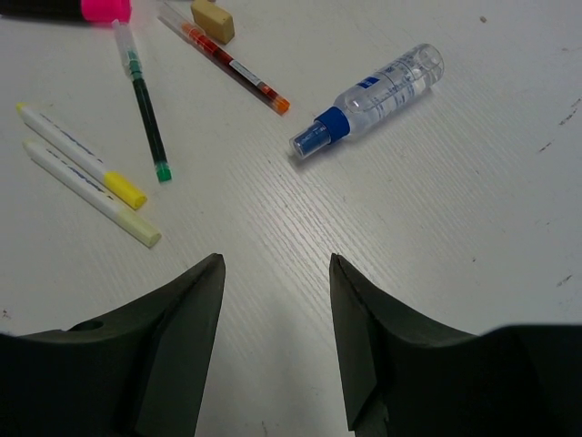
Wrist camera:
**How far across, left or right, is the red pen from the jaws, in millimetres? Digits only. Count right as positive.**
-45

**Does the blue-labelled tube sit on the left-hand side of the gripper in this picture?**
no

**Suppose you drive the end effector forward by 300 millimetres. Would you still come up short of the blue-labelled tube?**
no

**With respect to the gripper, is the eraser located on the left or on the right?**
left

**How much approach distance remains between the fingertips and the eraser, in millimetres? Digits only.**
215

